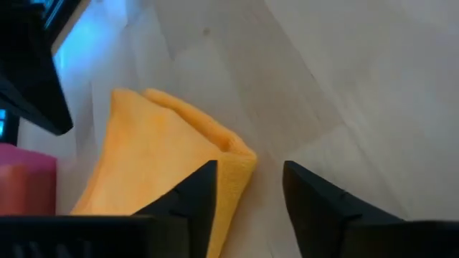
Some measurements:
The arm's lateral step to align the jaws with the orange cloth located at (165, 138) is 2.5 in left.
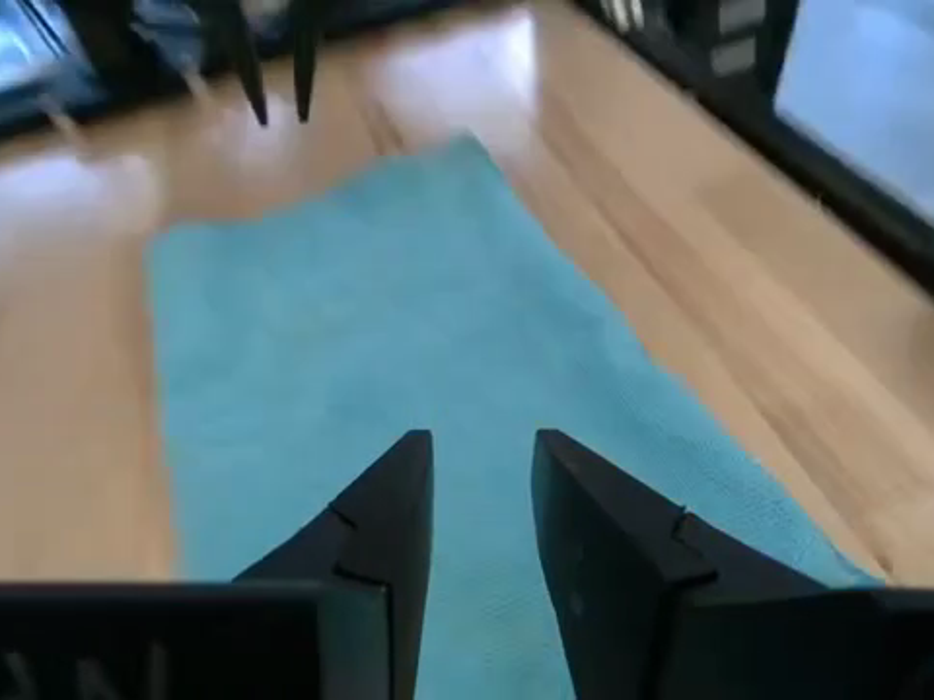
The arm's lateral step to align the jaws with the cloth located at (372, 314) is 1.4 in left.
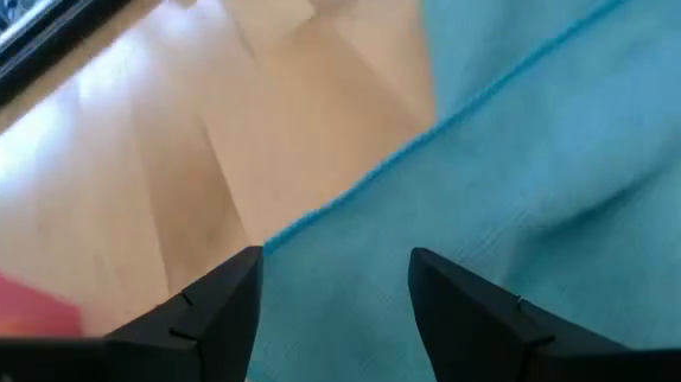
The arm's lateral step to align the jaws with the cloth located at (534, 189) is 2.7 in right.
